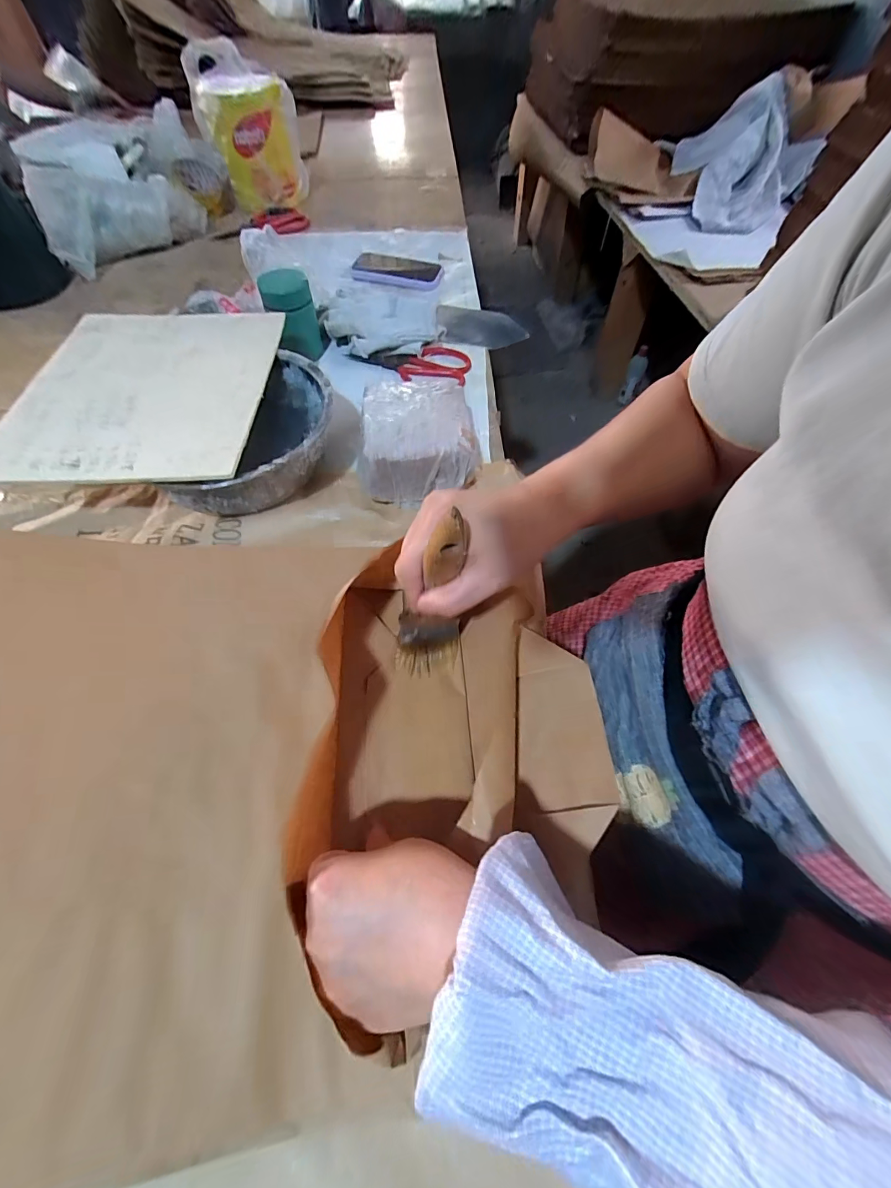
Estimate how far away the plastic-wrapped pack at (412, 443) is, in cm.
45.9
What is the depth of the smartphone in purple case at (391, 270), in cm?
72.1
